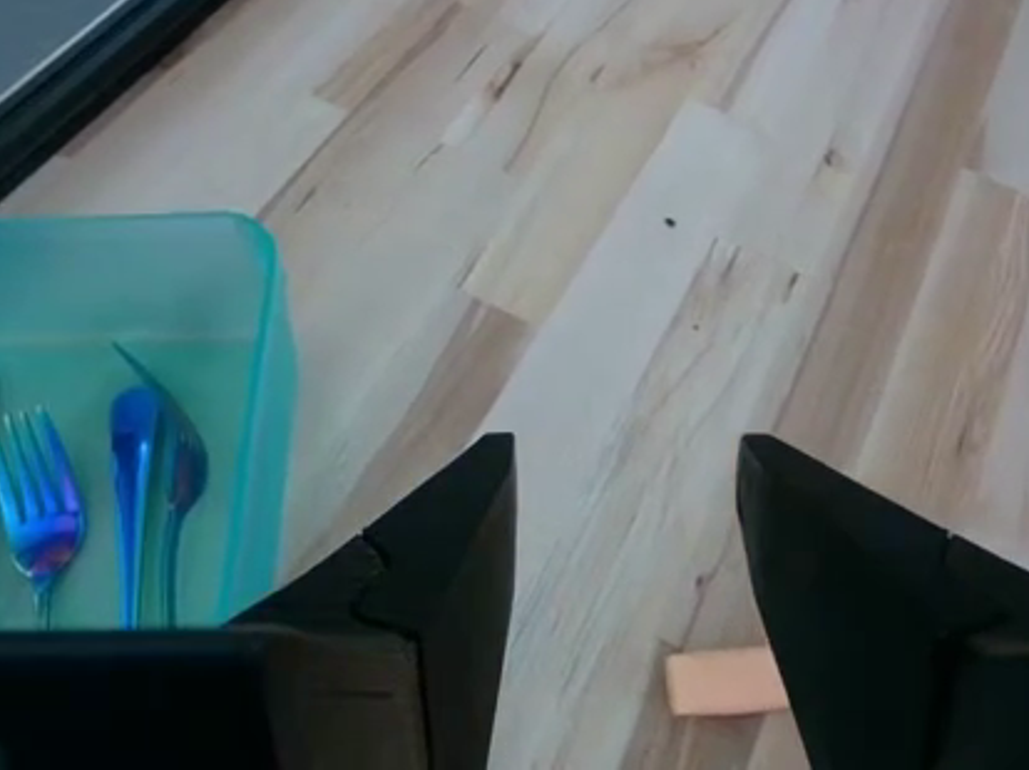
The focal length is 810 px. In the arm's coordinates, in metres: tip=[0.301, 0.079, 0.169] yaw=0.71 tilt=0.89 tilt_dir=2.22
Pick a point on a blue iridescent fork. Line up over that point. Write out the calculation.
Blue iridescent fork: at (31, 468)
Going straight down, the gripper lands at: (550, 666)
Offset right in the image: about -0.184 m
Offset up in the image: about 0.063 m
Image right, in the arm's axes = (cos(yaw), sin(yaw)) = (cos(0.71), sin(0.71)) = (0.758, 0.652)
Image up, in the arm's axes = (-sin(yaw), cos(yaw)) = (-0.652, 0.758)
Move = offset right * image right + offset up * image up = -0.184 * (0.758, 0.652) + 0.063 * (-0.652, 0.758) = (-0.181, -0.072) m
New position = tip + move = (0.301, 0.079) + (-0.181, -0.072) = (0.120, 0.007) m
Length of the move = sqrt((-0.181)^2 + (-0.072)^2) = 0.195 m
Lined up before the move (within 0.02 m)? 0.195 >= 0.02, so no
